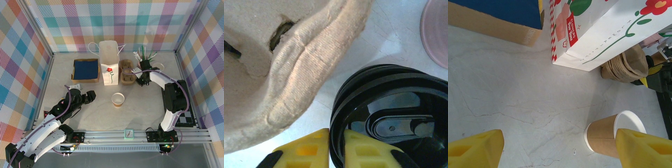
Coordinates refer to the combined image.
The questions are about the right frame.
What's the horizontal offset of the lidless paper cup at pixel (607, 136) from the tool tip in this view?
right by 8.3 cm
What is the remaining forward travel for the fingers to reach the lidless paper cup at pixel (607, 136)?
approx. 10.2 cm
